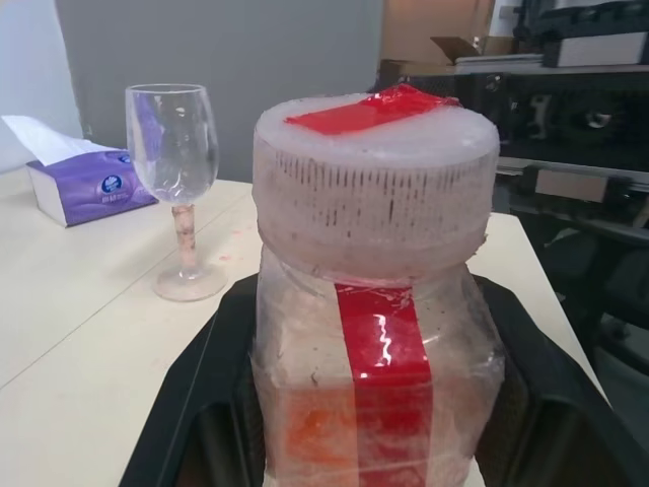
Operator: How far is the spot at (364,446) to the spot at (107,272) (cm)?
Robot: Roughly 38.2 centimeters.
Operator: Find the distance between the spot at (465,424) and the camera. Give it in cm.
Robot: 6.5 centimeters.
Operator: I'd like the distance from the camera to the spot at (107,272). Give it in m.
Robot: Estimated at 0.382 meters.
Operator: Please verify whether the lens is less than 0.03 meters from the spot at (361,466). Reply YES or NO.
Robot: NO.
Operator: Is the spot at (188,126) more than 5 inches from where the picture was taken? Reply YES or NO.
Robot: YES.
